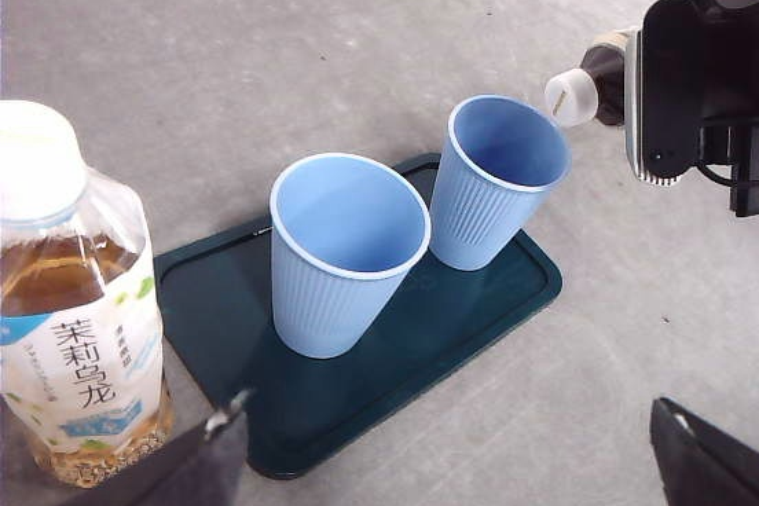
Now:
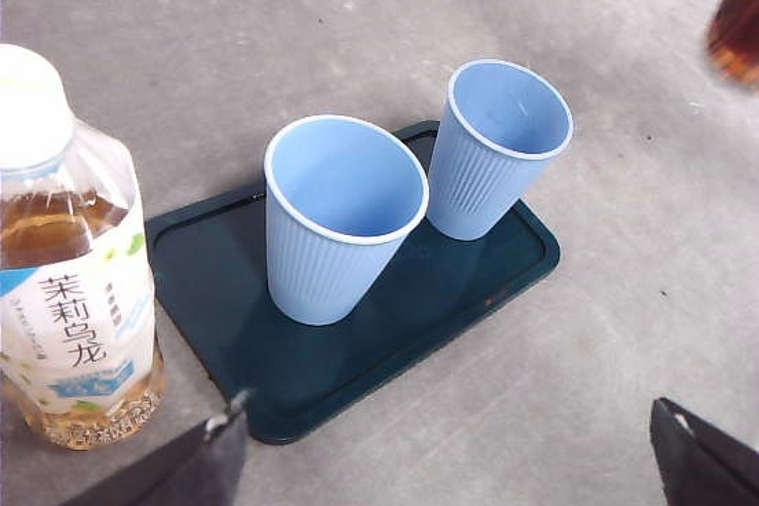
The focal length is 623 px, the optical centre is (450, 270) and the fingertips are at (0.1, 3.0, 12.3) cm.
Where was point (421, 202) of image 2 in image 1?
[423, 236]
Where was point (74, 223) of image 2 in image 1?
[86, 266]
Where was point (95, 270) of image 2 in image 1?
[106, 314]
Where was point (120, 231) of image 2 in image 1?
[131, 276]
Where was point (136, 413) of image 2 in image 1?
[144, 450]
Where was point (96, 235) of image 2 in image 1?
[108, 280]
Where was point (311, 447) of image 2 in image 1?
[317, 481]
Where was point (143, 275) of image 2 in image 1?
[152, 316]
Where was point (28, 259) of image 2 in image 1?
[41, 305]
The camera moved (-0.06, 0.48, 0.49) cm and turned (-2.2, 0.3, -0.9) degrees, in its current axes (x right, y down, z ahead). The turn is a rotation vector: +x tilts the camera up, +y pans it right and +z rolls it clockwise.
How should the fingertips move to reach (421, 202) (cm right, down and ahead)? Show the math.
Match in image 1: (423, 236)
Lens distortion: small
Corrected for the turn = (423, 236) rotated by (2.2, -0.3, 0.9) degrees = (420, 211)
Parallax in y = 211 − 202 = 9 px, too small to triangulate
Estimated depth ≈ 32.7 cm
Right of the camera = (x − centre x) × depth / focal length = (421 − 450) × 32.7 / 623 = -1.5 cm
Down from the camera = (y − centre y) × depth / focal length = (202 − 270) × 32.7 / 623 = -3.6 cm
From the fingertips = (right, down, depth) − fingertips = (-1.5, -3.6, 32.7) − (0.1, 3.0, 12.3) = (-1.6, -6.6, 20.4) cm
Is that point where the fingertips would close? no
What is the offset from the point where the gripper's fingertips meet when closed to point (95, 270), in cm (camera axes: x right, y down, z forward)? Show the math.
Match in image 1: (106, 314)
Lens distortion: small
Corrected for the turn = (106, 314) rotated by (2.2, -0.3, 0.9) degrees = (102, 285)
Parallax in y = 285 − 270 = 15 px
Pixels from centre = 285 − 270 = 15 px
Depth = (focal length × move down − pixels from centre × move ahead) / parallax = (623 × 0.48 − 15 × 0.49) / 15 = (299.04 − 7.35) / 15 = 291.69 / 15 = 19.4 cm
Right of the camera = (x − centre x) × depth / focal length = (95 − 450) × 19.4 / 623 = -11.1 cm
Down from the camera = (y − centre y) × depth / focal length = (270 − 270) × 19.4 / 623 = 0.0 cm
From the fingertips = (right, down, depth) − fingertips = (-11.1, 0.0, 19.4) − (0.1, 3.0, 12.3) = (-11.2, -3.0, 7.1) cm
Is that point where the fingertips would close? no
